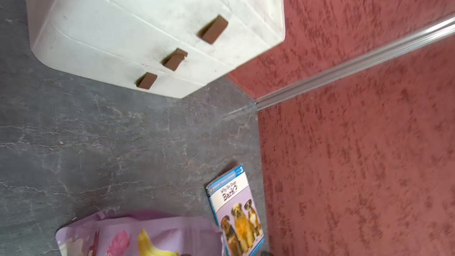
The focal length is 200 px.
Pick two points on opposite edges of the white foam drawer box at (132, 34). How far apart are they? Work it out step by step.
Physical size ≈ 34.9 cm
Edge pixels: (29, 34), (284, 34)
Apparent size = 284 - 29 = 255 px
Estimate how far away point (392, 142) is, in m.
0.57
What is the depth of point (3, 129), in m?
0.23
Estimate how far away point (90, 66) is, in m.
0.29
